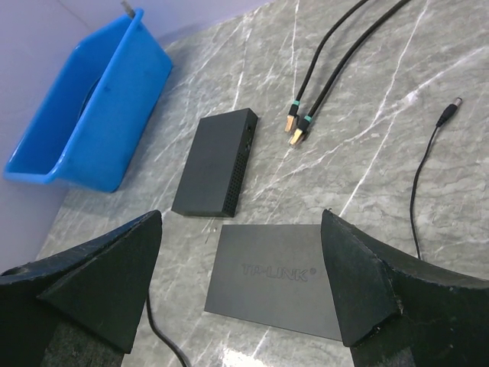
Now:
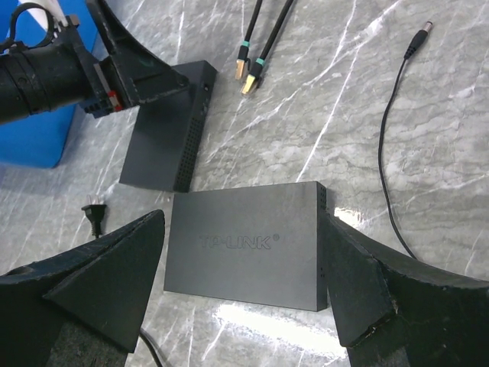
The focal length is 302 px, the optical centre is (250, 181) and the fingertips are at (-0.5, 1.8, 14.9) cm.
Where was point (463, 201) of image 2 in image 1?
[487, 255]
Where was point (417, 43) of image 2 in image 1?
[447, 114]
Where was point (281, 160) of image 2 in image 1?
[321, 204]
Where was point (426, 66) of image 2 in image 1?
[456, 134]
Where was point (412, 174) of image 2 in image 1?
[441, 227]
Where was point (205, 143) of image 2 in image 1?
[252, 183]
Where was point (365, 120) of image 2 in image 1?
[399, 175]
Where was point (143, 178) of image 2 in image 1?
[192, 203]
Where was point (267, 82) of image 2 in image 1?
[313, 136]
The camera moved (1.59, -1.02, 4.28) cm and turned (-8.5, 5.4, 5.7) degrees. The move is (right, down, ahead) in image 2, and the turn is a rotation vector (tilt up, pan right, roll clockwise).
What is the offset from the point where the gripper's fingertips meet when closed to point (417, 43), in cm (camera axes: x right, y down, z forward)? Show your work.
Same point in image 1: (447, 114)
Lens distortion: small, but the shift is too small to rely on once the turn is undone
Estimated depth ≈ 24.7 cm
Right of the camera ≈ 13.9 cm
Down from the camera ≈ -11.5 cm
From the fingertips = (right, down, depth) - fingertips = (13.9, -11.5, 24.7) - (-0.5, 1.8, 14.9) = (14.4, -13.3, 9.8) cm
Would closing now pinch that exact spot? no
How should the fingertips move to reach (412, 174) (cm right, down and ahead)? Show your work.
Same point in image 1: (441, 227)
Lens distortion: small
With the camera's turn undone = (441, 227) rotated by (8.5, -5.4, -5.7) degrees = (403, 164)
Shift in y = 164 - 174 = -10 px
Pixels from centre = 164 - 181 = -17 px
Depth = (focal length * move down - pixels from centre * move ahead) / shift = (302 * (-1.02) - (-17) * 4.28) / (-10) = (-308.04 - (-72.76)) / (-10) = -235.28 / (-10) = 23.5 cm
Right of the camera ≈ 12.8 cm
Down from the camera ≈ -0.5 cm
From the fingertips = (right, down, depth) - fingertips = (12.8, -0.5, 23.5) - (-0.5, 1.8, 14.9) = (13.3, -2.3, 8.6) cm
Would closing now pinch that exact spot? no
